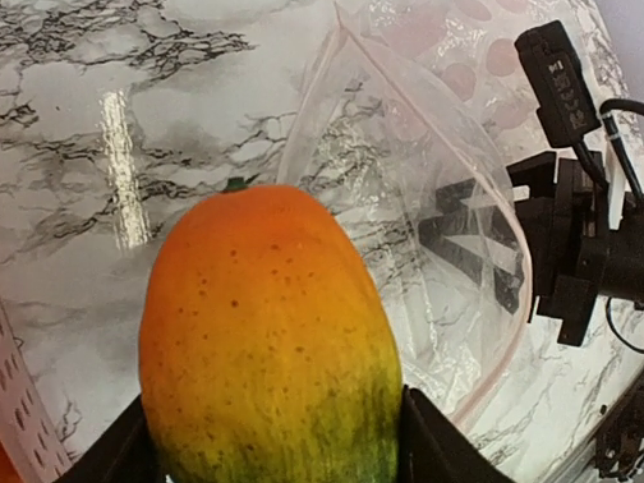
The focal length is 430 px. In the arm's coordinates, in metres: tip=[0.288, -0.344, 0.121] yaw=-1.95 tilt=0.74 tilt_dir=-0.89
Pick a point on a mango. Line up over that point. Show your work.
Mango: pixel (270, 371)
Going straight down, the gripper lands at: (280, 413)
Error right in the image ≈ -0.012 m
Error up in the image ≈ 0.017 m
Image right, in the arm's axes = (cos(yaw), sin(yaw)) = (cos(-1.95), sin(-1.95)) = (-0.370, -0.929)
Image up, in the arm's axes = (-sin(yaw), cos(yaw)) = (0.929, -0.370)
Move = error right · image right + error up · image up = -0.012 · (-0.370, -0.929) + 0.017 · (0.929, -0.370) = (0.020, 0.005) m
Target = tip + move = (0.288, -0.344) + (0.020, 0.005) = (0.308, -0.339) m
Distance to move = √(0.020² + 0.005²) = 0.021 m
Lined up to begin with (within 0.02 m)? 0.021 ≥ 0.02, so no
